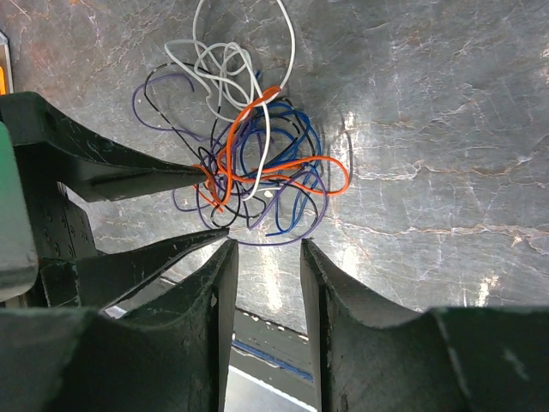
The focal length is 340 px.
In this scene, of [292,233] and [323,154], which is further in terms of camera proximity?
[292,233]

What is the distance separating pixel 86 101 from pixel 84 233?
0.623 ft

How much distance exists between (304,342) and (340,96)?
0.24 meters

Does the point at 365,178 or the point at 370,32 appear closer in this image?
the point at 370,32

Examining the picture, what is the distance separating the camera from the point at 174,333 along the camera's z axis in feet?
0.19

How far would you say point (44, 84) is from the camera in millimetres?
345

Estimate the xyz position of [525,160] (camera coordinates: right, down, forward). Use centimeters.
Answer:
(12.0, -2.2, 15.8)

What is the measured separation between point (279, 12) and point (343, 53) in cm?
4.3

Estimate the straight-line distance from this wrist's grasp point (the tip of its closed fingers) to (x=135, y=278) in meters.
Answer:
0.06

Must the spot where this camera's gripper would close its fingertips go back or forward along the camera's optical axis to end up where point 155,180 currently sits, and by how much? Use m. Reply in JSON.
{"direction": "forward", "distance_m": 0.048}

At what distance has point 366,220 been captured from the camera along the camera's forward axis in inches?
8.70

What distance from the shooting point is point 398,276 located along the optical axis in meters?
0.23

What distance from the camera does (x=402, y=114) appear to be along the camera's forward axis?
0.18 m

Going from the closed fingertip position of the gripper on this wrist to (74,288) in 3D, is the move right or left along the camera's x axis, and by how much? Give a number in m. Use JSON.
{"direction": "left", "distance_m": 0.067}

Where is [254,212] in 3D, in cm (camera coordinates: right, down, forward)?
(-1.5, 0.5, 27.3)

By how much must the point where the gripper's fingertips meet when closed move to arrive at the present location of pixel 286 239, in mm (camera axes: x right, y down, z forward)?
(13, 8, 120)

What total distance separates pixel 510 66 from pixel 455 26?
0.03m

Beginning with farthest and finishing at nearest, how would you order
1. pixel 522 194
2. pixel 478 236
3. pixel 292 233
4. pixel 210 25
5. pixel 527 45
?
pixel 292 233, pixel 210 25, pixel 478 236, pixel 522 194, pixel 527 45

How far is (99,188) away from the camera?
18.2 centimetres

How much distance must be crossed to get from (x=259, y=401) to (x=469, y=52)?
45.3 cm

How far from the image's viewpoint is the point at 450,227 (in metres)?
0.19

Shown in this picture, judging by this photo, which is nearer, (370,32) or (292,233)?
(370,32)

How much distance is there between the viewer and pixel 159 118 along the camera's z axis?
277 millimetres

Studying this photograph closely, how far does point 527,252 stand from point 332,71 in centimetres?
14.4

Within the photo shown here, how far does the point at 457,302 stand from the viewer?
21.6cm

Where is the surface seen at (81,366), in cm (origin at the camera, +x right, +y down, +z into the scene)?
(-2.1, 1.8, 3.6)

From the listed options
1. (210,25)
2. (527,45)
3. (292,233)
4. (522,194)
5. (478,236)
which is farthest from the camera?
(292,233)
